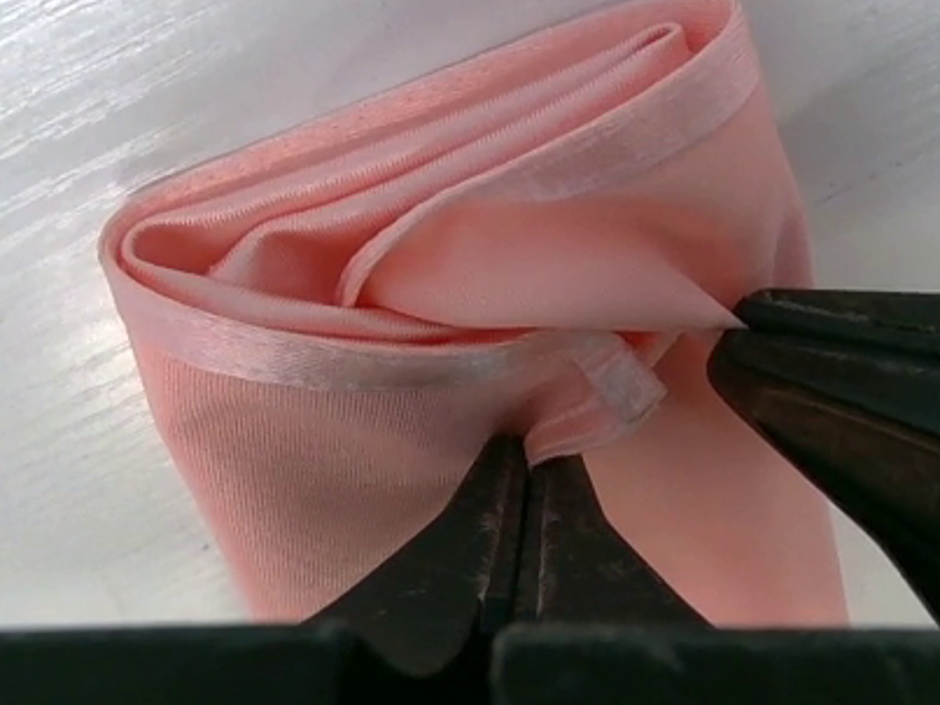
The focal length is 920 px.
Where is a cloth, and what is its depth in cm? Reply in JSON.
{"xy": [514, 243], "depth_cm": 11.7}
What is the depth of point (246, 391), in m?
0.123
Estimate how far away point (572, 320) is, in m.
0.119
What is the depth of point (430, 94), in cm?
11.7
